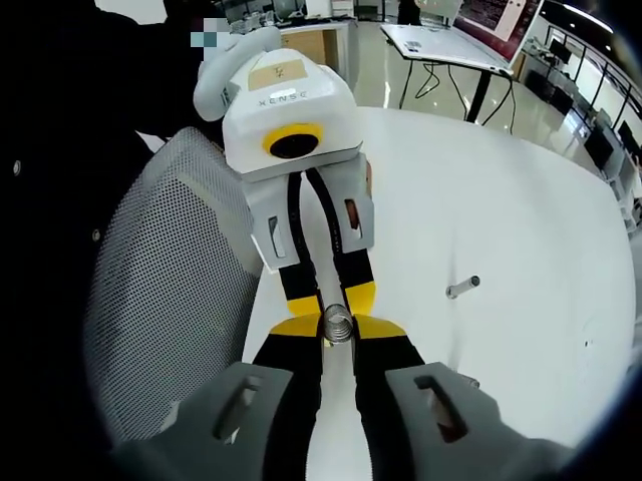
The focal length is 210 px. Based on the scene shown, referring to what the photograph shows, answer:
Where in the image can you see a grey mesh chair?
[161,300]

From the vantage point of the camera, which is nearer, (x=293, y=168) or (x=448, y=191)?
(x=293, y=168)

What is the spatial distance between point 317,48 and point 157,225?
167.5cm

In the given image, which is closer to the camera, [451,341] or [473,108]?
[451,341]

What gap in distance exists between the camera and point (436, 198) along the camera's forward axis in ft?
0.94

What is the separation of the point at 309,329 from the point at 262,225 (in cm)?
6.9

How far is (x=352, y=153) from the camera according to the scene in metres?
0.11

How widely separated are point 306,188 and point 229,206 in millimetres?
120

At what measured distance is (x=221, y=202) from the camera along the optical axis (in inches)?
8.90

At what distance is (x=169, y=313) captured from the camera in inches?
6.26

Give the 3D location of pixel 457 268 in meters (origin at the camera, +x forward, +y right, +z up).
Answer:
(0.233, 0.164, -0.046)

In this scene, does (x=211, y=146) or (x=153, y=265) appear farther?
(x=211, y=146)

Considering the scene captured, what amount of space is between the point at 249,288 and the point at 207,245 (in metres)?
0.09

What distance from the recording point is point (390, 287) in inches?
9.14

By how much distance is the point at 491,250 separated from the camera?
23.9cm

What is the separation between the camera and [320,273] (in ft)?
0.81

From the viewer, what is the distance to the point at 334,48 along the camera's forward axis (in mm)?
1293

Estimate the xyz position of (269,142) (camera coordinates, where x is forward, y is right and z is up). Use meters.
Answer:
(0.082, -0.025, 0.038)
